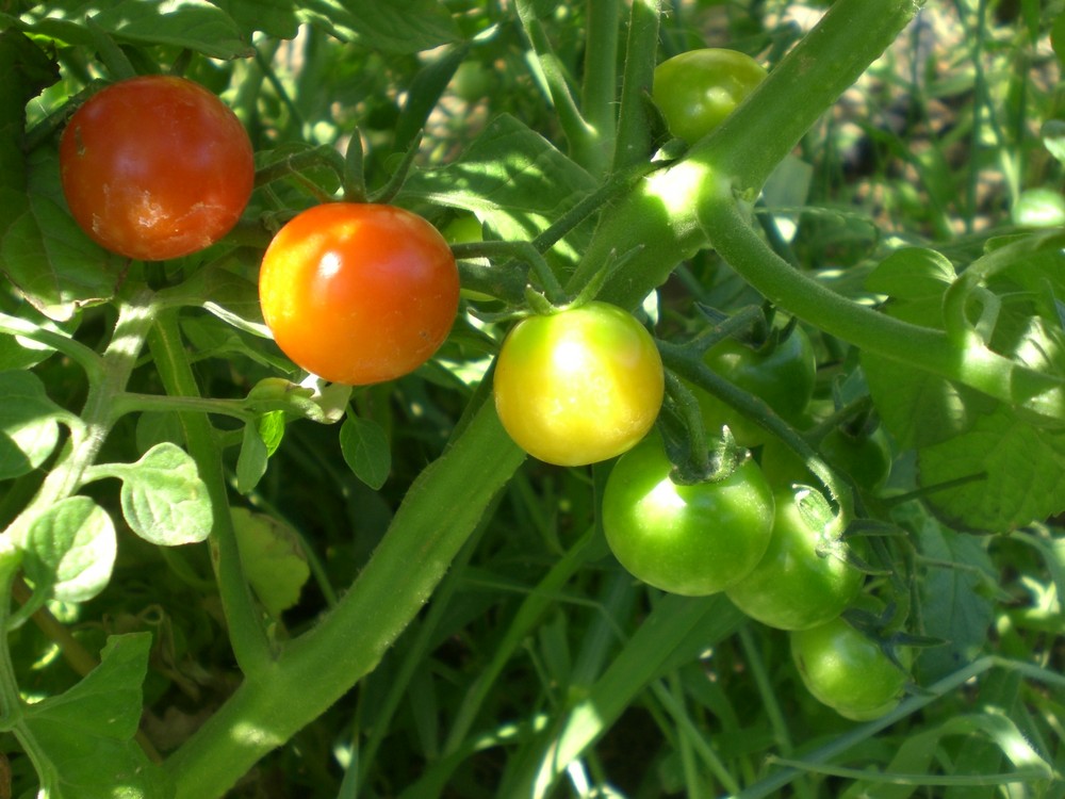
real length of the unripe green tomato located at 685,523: 26 millimeters
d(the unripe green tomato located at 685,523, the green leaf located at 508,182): 62 millimeters
